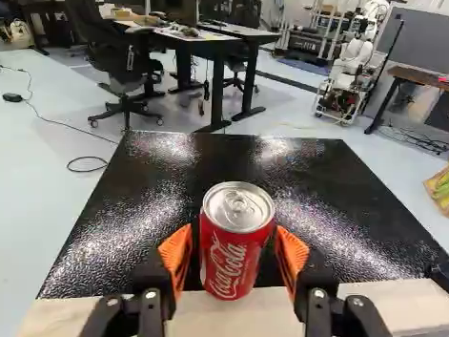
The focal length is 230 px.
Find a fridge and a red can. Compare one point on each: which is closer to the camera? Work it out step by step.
Fridge: pixel (330, 231), depth ≈ 30.2 cm
Red can: pixel (236, 256), depth ≈ 16.8 cm
Comparison: 16.8 < 30.2
Closer to the camera: red can
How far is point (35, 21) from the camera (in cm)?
377.9
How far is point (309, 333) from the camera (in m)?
0.10
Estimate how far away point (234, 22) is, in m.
2.35
